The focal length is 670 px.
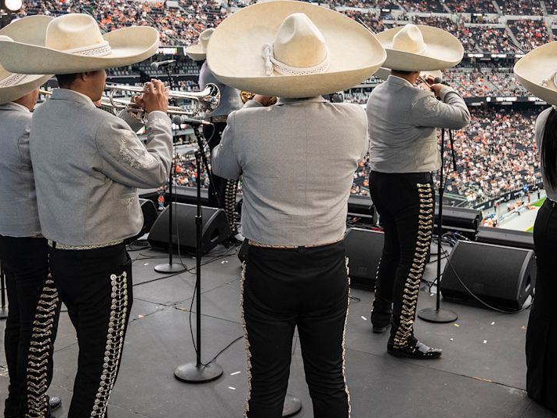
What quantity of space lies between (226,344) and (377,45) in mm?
2348

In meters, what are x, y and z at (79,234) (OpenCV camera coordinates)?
(-0.71, 0.09, 2.40)

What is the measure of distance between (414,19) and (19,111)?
35.4 m

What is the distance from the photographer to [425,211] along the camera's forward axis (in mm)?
3908

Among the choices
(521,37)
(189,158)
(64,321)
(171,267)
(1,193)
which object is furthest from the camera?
(521,37)

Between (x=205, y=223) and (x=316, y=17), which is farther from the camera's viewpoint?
(x=205, y=223)

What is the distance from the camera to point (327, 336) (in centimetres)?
234

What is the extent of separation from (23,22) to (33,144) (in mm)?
918

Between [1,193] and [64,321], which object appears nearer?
[1,193]

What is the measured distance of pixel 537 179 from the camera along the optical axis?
2567 centimetres

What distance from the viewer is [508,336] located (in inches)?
169

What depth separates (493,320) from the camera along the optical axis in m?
4.57

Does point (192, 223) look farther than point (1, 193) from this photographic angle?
Yes

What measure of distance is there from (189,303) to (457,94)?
2.48m

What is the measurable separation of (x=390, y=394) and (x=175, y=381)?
1164 mm

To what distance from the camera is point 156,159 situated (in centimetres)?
236

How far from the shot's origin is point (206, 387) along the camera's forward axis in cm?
361

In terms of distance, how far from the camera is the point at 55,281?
8.25ft

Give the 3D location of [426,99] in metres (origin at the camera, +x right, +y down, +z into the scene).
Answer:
(0.81, -0.59, 3.64)

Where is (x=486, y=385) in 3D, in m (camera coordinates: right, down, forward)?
(1.13, 0.96, 3.61)

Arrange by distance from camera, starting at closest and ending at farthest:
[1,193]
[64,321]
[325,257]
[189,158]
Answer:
[325,257]
[1,193]
[64,321]
[189,158]

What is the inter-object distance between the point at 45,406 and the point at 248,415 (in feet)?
3.70

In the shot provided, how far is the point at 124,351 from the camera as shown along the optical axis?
4075mm
